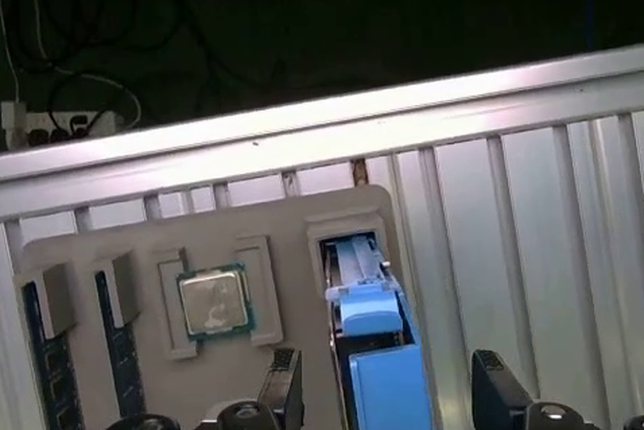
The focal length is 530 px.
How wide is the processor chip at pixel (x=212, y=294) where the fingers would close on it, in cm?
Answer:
3.4 centimeters
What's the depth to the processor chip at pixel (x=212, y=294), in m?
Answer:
0.283 meters
